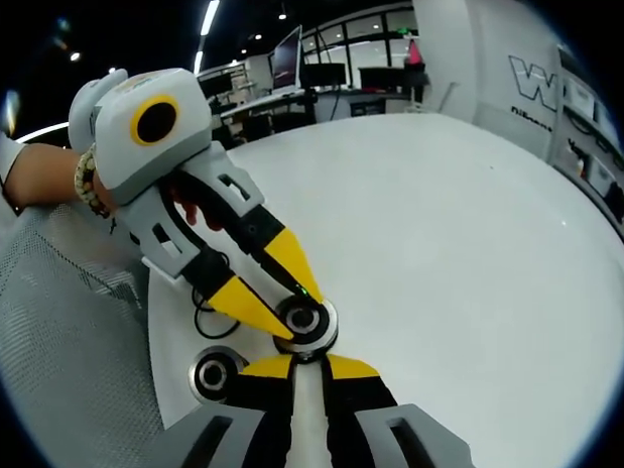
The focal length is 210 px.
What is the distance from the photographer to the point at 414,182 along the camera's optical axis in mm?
265

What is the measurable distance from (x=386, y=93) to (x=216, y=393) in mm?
2459

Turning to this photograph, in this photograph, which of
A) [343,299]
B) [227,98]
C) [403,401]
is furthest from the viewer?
[227,98]

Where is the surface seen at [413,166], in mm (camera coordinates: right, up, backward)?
(163, 110, -304)

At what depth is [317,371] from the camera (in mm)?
109

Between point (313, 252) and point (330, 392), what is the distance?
0.13 meters

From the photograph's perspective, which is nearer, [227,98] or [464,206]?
[464,206]

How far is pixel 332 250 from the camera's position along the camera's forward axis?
18.5 cm

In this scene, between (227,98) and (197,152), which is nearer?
(197,152)

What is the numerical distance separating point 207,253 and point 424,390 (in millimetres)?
148

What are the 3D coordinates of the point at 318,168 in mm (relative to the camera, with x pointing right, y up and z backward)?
(9, 101, -319)

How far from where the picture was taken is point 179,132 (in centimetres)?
8.8

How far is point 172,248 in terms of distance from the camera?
0.715 feet

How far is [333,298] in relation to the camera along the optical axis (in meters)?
0.15

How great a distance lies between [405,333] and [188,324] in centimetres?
16.5

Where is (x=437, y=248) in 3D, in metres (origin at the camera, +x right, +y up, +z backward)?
(0.114, -0.012, -0.171)

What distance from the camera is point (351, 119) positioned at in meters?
0.62

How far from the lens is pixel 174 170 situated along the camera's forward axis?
11.1 cm

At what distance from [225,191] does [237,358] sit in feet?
0.33

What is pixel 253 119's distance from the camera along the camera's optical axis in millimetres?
2988

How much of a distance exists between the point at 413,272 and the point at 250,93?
14.957 ft

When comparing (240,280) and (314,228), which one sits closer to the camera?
(240,280)

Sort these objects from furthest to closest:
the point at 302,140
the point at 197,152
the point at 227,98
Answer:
1. the point at 227,98
2. the point at 302,140
3. the point at 197,152
